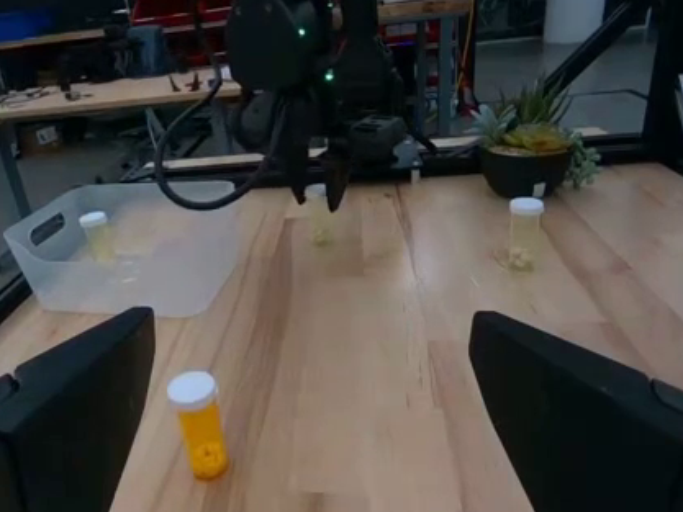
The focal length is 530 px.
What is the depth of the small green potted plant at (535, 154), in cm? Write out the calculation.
True span ≈ 11.9 cm
Endpoints: (510, 99), (552, 190)
Span in the image = √((552 − 510)² + (190 − 99)²) = 100 px
Distance = focal length × true span / span in the image = 530 × 11.9 / 100 = 63.1 cm
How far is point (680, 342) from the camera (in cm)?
36.6
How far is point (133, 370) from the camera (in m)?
0.092
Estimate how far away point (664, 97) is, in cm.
64.2
